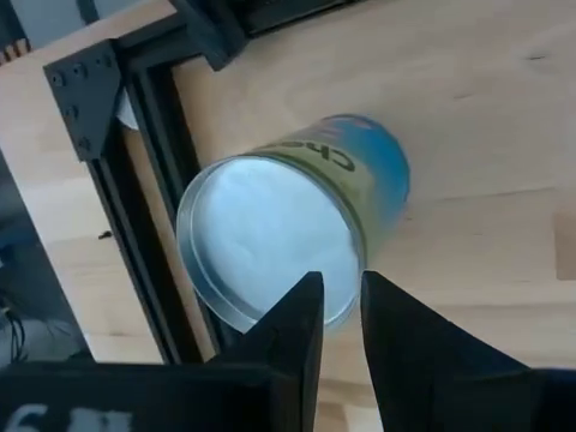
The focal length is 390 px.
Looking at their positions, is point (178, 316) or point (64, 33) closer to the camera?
point (178, 316)

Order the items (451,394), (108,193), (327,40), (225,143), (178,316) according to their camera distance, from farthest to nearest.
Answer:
(178,316)
(108,193)
(225,143)
(327,40)
(451,394)

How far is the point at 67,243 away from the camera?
33.1 centimetres

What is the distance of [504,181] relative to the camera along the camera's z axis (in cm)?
17.6

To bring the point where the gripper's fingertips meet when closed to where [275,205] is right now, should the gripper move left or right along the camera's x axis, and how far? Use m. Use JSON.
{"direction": "left", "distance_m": 0.018}

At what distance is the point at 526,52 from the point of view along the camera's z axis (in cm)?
15.6

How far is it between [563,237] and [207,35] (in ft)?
0.627

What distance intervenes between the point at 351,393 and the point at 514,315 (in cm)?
12.0

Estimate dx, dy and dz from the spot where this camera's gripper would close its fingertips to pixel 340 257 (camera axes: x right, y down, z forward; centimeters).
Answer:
(0.2, -0.7, 1.2)

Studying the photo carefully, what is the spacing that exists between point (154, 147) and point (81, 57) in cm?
6.5

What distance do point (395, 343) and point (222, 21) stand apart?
169 mm

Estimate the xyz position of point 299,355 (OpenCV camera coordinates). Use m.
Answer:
(0.002, 0.022, 0.060)

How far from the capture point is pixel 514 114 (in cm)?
16.5

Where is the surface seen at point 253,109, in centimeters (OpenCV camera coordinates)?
(-1.9, -5.9, 21.7)

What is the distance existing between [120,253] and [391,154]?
0.200 m

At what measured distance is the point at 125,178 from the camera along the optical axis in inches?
10.16

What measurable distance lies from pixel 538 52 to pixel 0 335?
2.285 metres

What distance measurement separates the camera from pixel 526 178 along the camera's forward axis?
0.172 metres

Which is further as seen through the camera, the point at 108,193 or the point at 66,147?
the point at 66,147

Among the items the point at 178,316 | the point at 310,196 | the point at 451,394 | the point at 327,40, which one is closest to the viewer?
the point at 451,394

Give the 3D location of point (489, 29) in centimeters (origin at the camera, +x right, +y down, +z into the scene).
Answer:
(8.4, -7.8, 15.8)

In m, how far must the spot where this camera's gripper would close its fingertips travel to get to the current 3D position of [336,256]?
0.015

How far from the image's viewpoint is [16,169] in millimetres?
328

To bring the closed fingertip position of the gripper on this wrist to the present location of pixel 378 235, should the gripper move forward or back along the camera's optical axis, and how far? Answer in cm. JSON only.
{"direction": "forward", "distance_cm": 3.4}

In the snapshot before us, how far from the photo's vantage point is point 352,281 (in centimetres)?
12.1

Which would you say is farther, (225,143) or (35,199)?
(35,199)

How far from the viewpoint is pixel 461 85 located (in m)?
0.170
